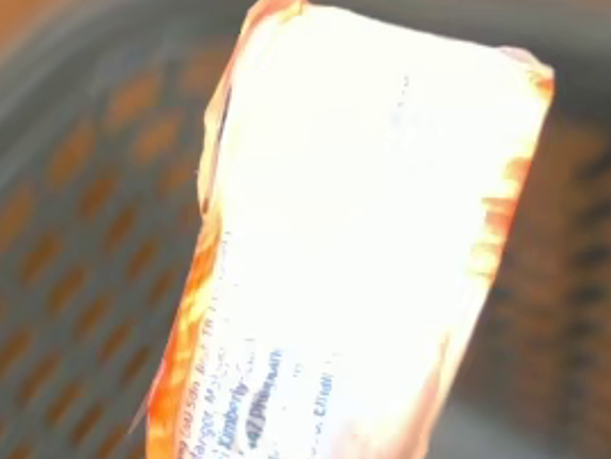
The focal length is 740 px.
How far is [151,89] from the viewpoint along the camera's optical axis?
31.6 centimetres

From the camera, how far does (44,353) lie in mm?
318

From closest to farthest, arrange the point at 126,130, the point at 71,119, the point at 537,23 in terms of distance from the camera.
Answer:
1. the point at 537,23
2. the point at 71,119
3. the point at 126,130

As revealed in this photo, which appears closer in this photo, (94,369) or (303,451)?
(303,451)

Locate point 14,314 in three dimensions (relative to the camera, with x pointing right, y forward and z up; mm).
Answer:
(-122, 300, -36)

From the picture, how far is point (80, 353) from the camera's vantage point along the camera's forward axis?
0.34 metres

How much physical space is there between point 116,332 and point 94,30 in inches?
5.66

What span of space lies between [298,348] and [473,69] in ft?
0.10

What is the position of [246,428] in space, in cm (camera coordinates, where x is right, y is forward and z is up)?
(-0.6, 6.9, -1.9)

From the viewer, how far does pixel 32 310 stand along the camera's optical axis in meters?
0.31

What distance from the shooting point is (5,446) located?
0.32 metres

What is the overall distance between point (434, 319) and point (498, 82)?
0.02 meters

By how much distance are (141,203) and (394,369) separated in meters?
0.28

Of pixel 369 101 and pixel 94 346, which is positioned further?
pixel 94 346

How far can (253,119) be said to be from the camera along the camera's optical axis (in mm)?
76

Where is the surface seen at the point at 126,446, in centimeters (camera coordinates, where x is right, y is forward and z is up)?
(-9.4, 37.9, -11.3)

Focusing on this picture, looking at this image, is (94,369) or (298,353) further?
(94,369)

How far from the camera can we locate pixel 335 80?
0.07 metres

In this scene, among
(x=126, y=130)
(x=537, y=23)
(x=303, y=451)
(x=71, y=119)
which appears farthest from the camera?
(x=126, y=130)

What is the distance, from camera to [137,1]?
28.3 centimetres

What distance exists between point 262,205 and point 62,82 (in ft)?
0.77

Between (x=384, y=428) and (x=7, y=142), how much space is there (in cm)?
24.5

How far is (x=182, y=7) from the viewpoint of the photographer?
0.930ft
